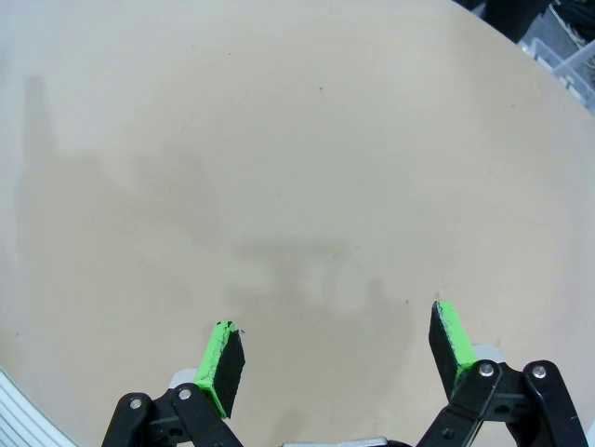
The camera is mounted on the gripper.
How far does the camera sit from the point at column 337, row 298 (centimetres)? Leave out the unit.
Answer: 24.4
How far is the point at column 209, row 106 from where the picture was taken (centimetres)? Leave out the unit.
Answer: 26.0
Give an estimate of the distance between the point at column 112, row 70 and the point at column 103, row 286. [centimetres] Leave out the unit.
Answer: 20.1
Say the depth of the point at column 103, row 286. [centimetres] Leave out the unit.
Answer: 23.7
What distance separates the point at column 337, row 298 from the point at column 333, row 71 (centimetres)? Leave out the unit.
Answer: 19.0
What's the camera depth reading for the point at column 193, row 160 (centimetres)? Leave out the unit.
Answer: 25.4
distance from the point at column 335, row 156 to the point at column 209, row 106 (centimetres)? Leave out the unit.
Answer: 11.2
